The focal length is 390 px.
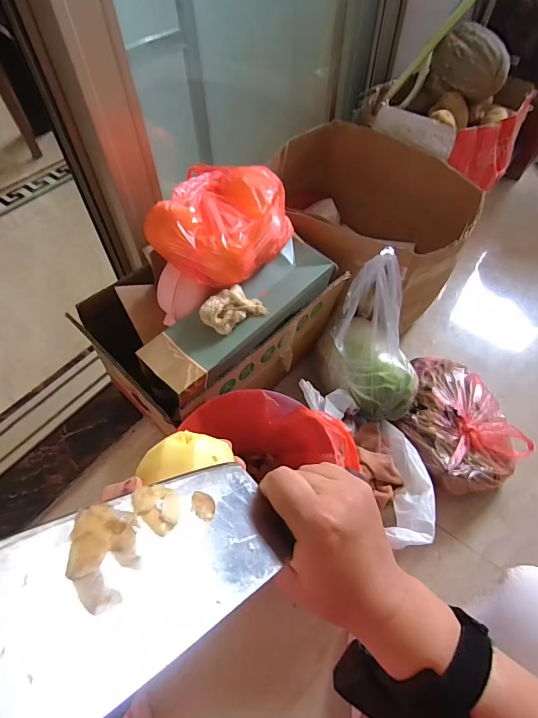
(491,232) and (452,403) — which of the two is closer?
(452,403)

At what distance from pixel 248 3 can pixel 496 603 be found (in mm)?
1067

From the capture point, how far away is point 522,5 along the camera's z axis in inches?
46.37

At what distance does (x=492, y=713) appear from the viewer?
0.225m

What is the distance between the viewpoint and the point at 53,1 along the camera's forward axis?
0.483 meters

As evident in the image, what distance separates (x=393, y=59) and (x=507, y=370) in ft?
3.314

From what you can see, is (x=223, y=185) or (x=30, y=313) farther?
(x=30, y=313)

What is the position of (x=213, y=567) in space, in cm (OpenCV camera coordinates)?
(-3.1, 11.6, 21.7)

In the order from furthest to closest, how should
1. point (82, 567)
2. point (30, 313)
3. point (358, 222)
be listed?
1. point (358, 222)
2. point (30, 313)
3. point (82, 567)

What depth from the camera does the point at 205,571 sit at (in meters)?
0.213

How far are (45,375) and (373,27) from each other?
131.7 centimetres

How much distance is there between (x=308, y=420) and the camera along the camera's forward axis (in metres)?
0.600

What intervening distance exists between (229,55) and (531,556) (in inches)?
45.80

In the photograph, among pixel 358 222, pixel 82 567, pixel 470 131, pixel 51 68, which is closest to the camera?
pixel 82 567

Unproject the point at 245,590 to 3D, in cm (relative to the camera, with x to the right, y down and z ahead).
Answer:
(-1.3, 12.8, 21.4)

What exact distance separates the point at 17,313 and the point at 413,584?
3.603 ft

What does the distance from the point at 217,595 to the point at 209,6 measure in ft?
3.076

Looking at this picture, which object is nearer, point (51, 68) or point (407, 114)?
point (51, 68)

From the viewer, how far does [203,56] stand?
75.8cm

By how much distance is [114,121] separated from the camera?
0.616m

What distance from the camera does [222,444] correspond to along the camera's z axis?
0.311 metres

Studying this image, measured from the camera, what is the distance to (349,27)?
1.109 m

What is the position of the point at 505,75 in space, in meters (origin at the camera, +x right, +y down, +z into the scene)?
(0.602, -0.724, 0.990)
